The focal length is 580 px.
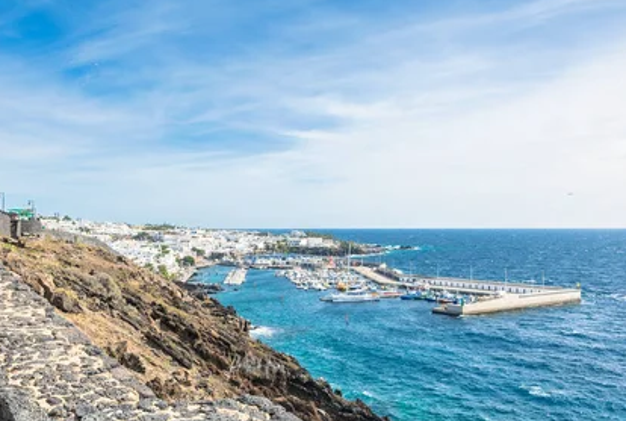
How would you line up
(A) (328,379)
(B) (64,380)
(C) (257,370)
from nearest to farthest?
(B) (64,380)
(C) (257,370)
(A) (328,379)

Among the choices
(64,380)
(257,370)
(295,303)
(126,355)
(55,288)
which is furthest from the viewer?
(295,303)

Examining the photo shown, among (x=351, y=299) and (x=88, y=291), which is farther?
(x=351, y=299)

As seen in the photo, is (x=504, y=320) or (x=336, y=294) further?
(x=336, y=294)

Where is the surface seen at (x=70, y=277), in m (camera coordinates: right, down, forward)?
(-7.63, 2.13, 18.31)

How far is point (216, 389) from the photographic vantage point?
13909mm

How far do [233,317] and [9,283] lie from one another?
1177 inches

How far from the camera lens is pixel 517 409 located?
28.9m

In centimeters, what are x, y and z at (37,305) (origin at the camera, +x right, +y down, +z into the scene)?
(-333, 114, 702)

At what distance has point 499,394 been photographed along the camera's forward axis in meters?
31.2

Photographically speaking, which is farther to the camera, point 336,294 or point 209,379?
point 336,294

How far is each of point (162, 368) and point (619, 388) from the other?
28673 mm

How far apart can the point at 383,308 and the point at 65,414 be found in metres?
58.4

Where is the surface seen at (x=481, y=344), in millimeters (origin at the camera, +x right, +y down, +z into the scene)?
(12681, 10085, 43672)

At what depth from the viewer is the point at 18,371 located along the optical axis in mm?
4794

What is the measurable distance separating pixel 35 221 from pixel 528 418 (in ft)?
89.2

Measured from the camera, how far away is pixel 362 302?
65.0 metres

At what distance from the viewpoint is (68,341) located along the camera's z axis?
5747 millimetres

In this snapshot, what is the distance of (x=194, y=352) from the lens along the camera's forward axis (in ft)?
67.4

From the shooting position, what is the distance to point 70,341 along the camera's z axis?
227 inches

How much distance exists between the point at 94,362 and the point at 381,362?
112 feet

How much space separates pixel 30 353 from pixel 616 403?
31.8 m

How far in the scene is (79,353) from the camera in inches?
213
